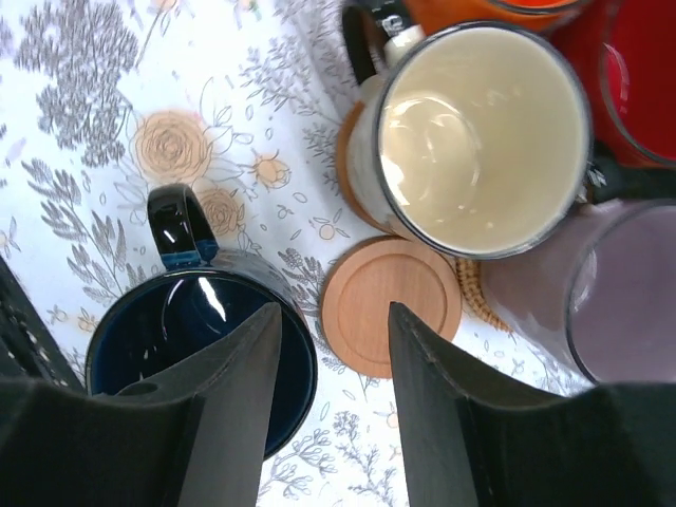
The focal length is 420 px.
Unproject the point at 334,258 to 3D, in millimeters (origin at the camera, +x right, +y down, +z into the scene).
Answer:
(-2, 0, 251)

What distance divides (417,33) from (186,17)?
5.23 inches

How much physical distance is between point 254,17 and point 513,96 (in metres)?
0.143

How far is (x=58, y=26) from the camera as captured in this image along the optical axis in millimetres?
210

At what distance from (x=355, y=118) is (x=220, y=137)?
76mm

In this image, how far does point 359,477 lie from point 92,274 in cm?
21.2

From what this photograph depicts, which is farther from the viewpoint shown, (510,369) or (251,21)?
(510,369)

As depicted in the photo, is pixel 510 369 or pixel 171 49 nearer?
pixel 171 49

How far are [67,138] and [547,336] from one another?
0.263 meters

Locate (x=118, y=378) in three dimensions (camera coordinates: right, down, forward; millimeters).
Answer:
(-92, 51, 173)

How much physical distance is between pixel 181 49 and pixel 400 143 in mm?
129

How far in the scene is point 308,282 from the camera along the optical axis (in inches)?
9.89

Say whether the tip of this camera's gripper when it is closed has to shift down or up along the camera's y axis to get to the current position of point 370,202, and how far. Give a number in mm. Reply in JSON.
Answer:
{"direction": "up", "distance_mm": 46}

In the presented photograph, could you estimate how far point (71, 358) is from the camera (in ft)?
0.779

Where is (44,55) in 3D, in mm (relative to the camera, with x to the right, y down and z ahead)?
(-151, -104, 211)

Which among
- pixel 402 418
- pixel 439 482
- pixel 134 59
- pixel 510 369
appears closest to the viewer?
pixel 439 482

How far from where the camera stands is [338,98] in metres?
0.236

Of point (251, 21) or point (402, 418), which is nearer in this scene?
point (402, 418)

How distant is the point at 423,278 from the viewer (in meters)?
0.255

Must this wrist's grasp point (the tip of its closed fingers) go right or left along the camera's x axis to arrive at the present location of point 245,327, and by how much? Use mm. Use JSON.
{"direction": "left", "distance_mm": 24}

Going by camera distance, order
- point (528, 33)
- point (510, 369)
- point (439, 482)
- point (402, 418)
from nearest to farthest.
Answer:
point (439, 482) < point (402, 418) < point (528, 33) < point (510, 369)

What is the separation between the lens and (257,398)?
0.106 m

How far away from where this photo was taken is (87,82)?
216mm

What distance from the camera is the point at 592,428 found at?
36 mm

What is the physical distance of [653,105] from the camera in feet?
0.731

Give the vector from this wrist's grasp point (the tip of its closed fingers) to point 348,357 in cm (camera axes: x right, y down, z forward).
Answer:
(0.7, 4.2, 10.6)

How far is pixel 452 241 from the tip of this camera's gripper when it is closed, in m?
0.056
